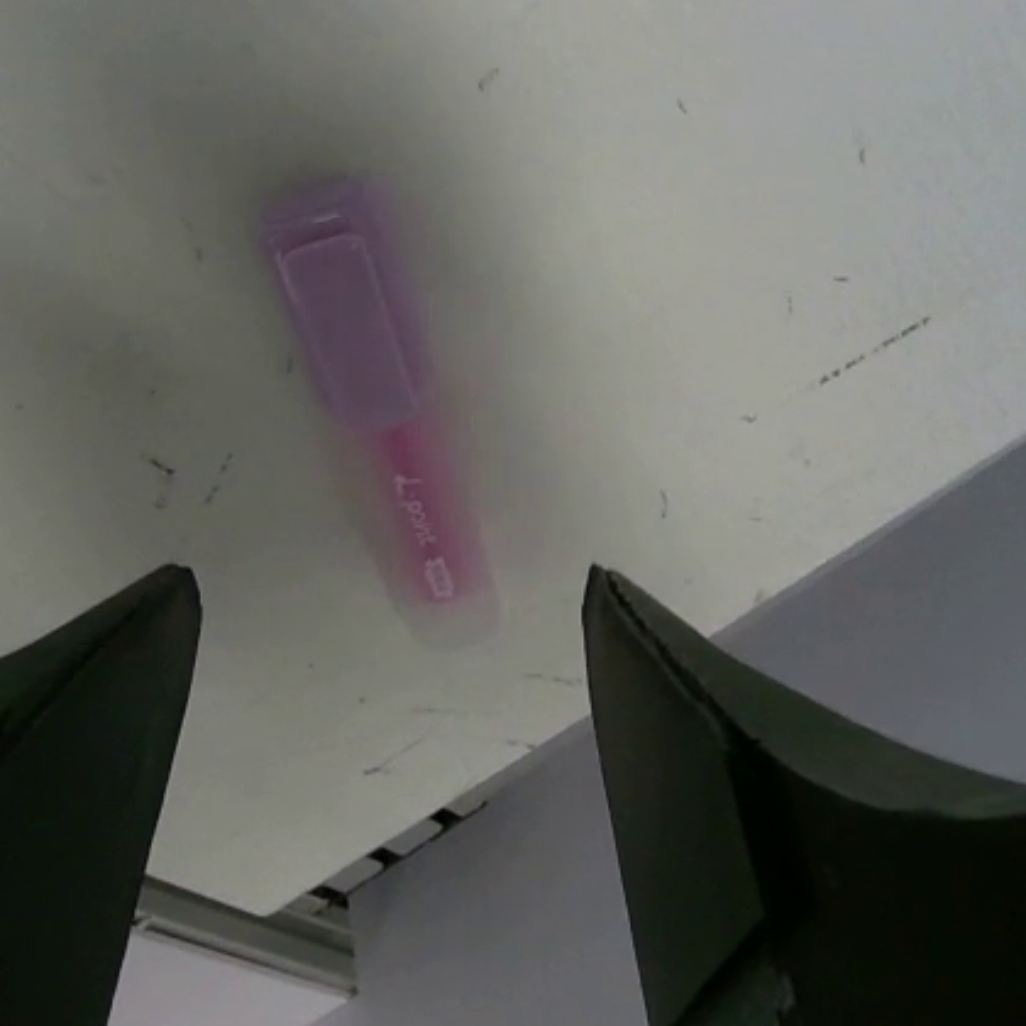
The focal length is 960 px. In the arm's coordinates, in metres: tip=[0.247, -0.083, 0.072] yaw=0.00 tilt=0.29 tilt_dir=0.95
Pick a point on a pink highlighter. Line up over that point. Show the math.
Pink highlighter: at (379, 438)
Going straight down, the gripper lands at: (352, 399)
Offset right in the image ≈ 0.005 m
Offset up in the image ≈ -0.011 m
Image right, in the arm's axes = (cos(yaw), sin(yaw)) = (cos(0.00), sin(0.00)) = (1.000, 0.000)
Image up, in the arm's axes = (-sin(yaw), cos(yaw)) = (0.000, 1.000)
Move = offset right * image right + offset up * image up = 0.005 * (1.000, 0.000) + (-0.011) * (0.000, 1.000) = (0.005, -0.011) m
Goal = tip + move = (0.247, -0.083) + (0.005, -0.011) = (0.252, -0.094) m
Distance to move = sqrt(0.005^2 + (-0.011)^2) = 0.012 m
Lined up already (within 0.02 m)? 0.012 < 0.02, so yes
